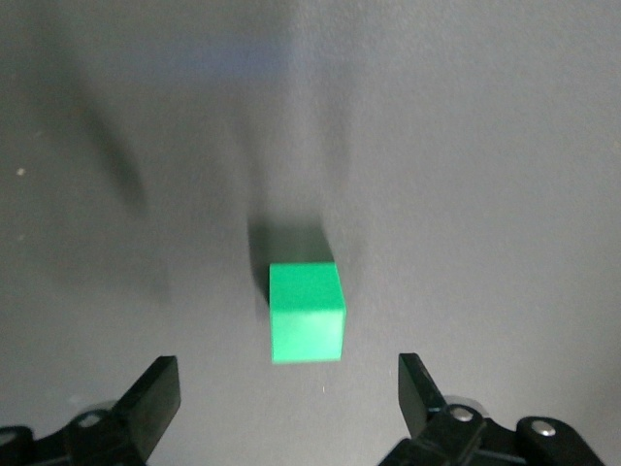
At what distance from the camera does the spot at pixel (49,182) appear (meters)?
~0.156 m
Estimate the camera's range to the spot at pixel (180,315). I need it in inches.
~8.1 in
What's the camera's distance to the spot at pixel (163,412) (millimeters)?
~136 mm
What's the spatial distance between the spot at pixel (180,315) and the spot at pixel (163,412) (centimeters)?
~7.5 cm
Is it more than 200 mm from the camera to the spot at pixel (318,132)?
nope
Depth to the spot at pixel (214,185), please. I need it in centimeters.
~16.5 cm
